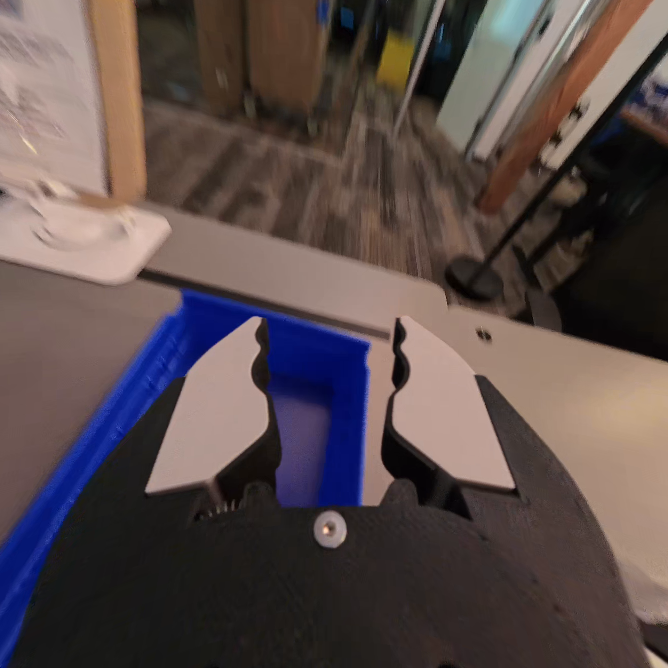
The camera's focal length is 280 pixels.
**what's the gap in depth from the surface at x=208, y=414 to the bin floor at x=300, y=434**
About 26.3 centimetres

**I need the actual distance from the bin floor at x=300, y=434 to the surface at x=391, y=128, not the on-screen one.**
About 404.3 centimetres

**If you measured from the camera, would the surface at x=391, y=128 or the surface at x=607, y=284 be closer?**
The surface at x=607, y=284

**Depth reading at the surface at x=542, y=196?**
About 139.9 centimetres

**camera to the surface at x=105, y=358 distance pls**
About 33.7 centimetres

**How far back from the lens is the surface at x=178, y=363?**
About 30.9 centimetres

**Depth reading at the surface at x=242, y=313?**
About 31.0 centimetres

